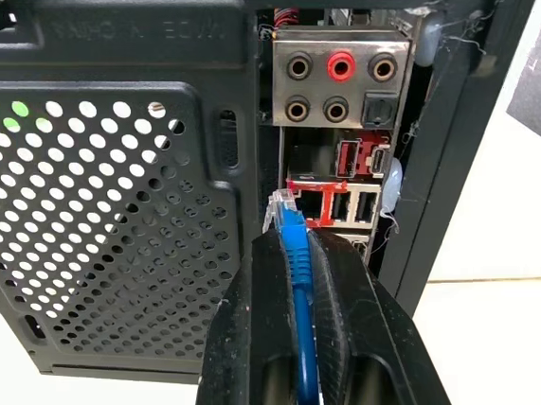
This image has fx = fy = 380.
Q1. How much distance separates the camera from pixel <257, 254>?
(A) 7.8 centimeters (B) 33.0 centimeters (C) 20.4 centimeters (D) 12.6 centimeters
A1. A

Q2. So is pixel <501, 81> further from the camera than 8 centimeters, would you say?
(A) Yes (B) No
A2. A

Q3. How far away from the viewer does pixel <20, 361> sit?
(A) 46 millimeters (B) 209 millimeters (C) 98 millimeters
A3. B

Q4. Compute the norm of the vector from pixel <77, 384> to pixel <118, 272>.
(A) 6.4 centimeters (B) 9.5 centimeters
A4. B

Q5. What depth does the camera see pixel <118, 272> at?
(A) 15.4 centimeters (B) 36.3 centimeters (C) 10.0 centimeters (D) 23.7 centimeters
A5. A

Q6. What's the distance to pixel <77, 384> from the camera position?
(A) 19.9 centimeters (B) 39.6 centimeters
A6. A

